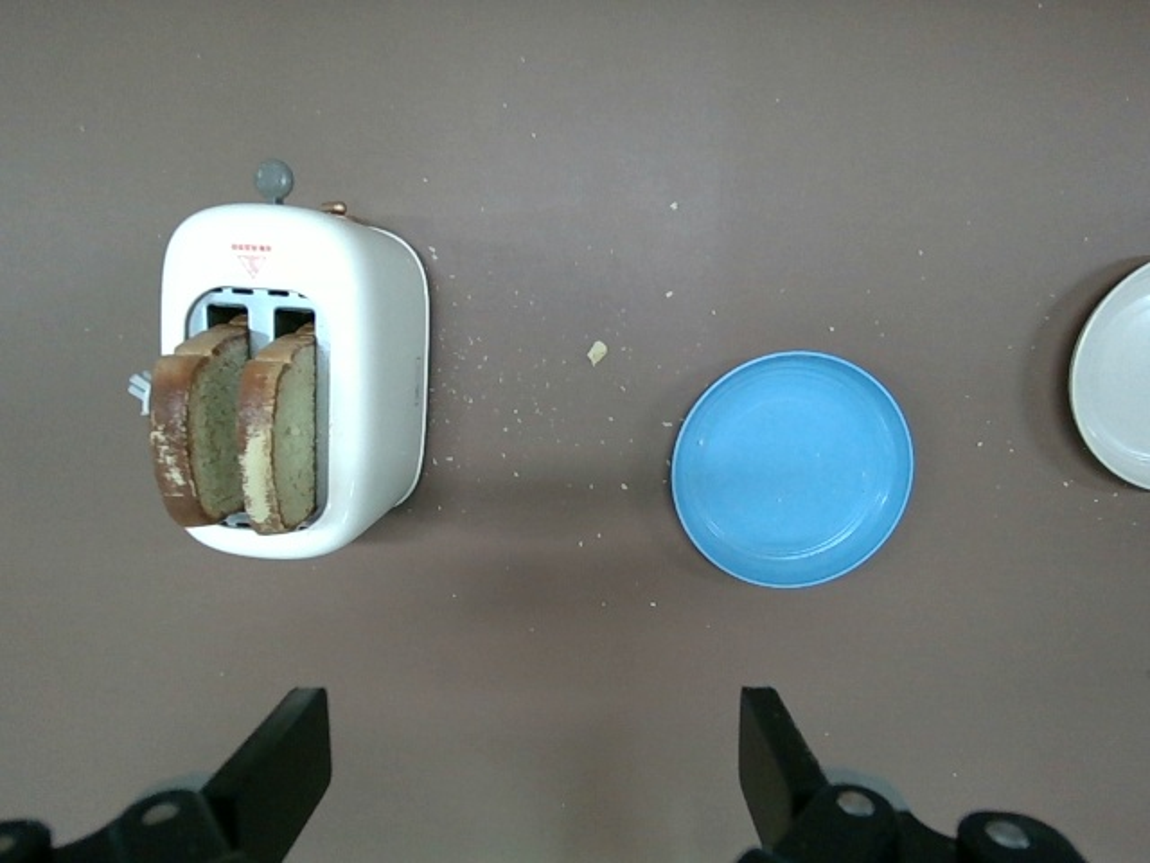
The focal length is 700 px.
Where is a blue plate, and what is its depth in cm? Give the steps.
Pixel: (793, 466)
Opposite edges: (672, 470), (911, 470)
Apparent size = 911 - 672 = 239 px
Physical size ≈ 19.7 cm
Distance from the camera = focal length * physical size / apparent size = 700 * 19.7 / 239 = 57.7 cm
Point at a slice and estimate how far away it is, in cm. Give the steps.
Pixel: (193, 378)
Opposite edges: (193, 526), (200, 334)
Apparent size = sqrt((200 - 193)^2 + (526 - 334)^2) = 192 px
Physical size ≈ 10.8 cm
Distance from the camera = focal length * physical size / apparent size = 700 * 10.8 / 192 = 39.4 cm
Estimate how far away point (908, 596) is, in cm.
60.9
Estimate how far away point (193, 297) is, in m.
0.416
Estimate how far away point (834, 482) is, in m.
0.587
